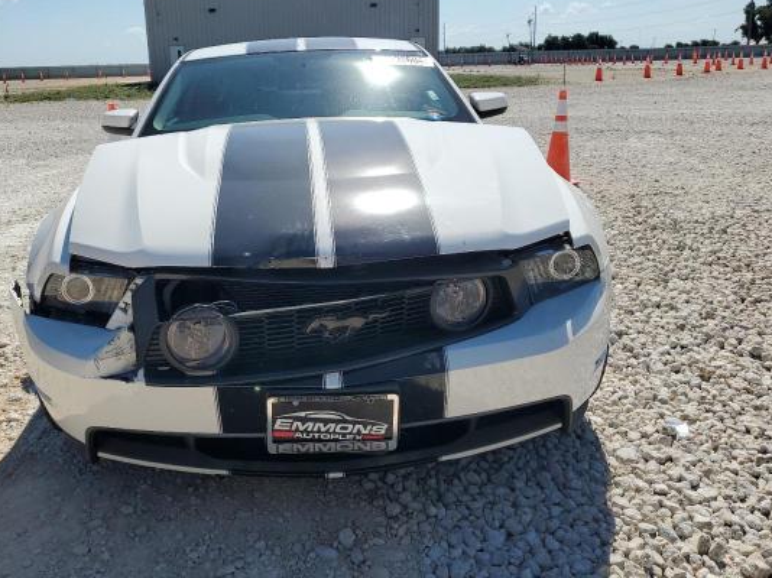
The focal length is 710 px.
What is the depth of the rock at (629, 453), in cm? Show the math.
Edges: (614, 454), (640, 454)
Physical size ≈ 8.9 cm
Apparent size = 640 − 614 = 26 px
Depth = focal length × physical size / apparent size = 710 × 8.9 / 26 = 243.0 cm
